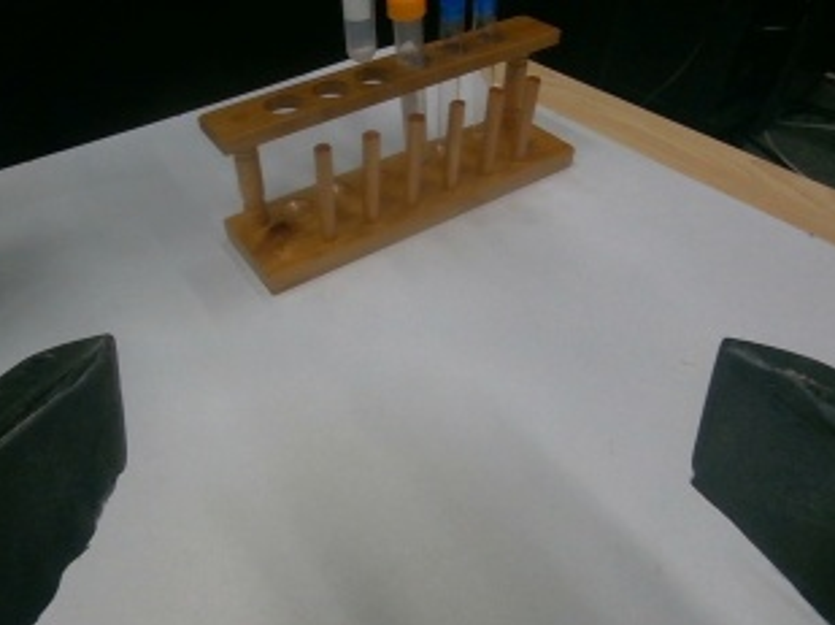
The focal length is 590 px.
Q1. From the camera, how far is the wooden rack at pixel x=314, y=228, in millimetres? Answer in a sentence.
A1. From the viewpoint of this photo, the wooden rack at pixel x=314, y=228 is 358 mm away.

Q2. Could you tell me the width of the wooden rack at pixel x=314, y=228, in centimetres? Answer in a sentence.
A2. The wooden rack at pixel x=314, y=228 is roughly 10.3 cm across.

